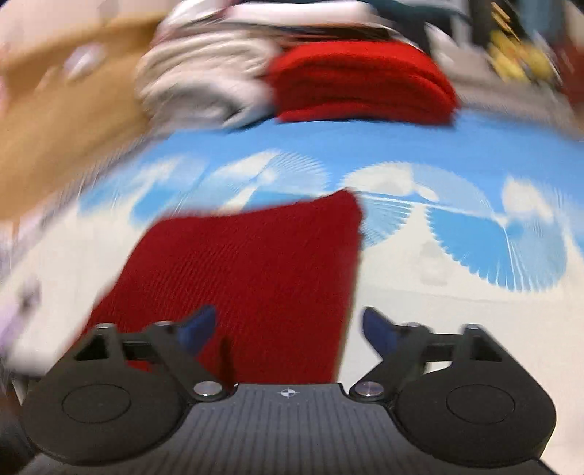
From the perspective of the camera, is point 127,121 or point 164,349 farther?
point 127,121

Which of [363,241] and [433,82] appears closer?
[363,241]

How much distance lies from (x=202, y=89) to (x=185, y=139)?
18.9cm

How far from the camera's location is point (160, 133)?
1002 millimetres

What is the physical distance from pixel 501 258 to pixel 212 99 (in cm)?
93.9

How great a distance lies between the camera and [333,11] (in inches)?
24.39

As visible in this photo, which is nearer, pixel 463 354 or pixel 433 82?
pixel 463 354

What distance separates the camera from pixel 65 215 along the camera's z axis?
0.62 m

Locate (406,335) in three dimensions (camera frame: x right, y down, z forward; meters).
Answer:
(0.041, 0.032, 0.087)

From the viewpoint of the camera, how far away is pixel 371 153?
583mm

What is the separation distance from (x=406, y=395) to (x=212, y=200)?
0.51 m

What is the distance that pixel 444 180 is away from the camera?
0.46 meters

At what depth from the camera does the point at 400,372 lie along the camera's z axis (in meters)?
0.06

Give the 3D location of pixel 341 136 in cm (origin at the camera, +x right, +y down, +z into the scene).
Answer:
(13.4, -28.4, 67.8)

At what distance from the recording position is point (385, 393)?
55 mm

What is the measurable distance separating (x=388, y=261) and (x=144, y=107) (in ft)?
3.99

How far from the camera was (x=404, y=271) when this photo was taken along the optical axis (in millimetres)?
318
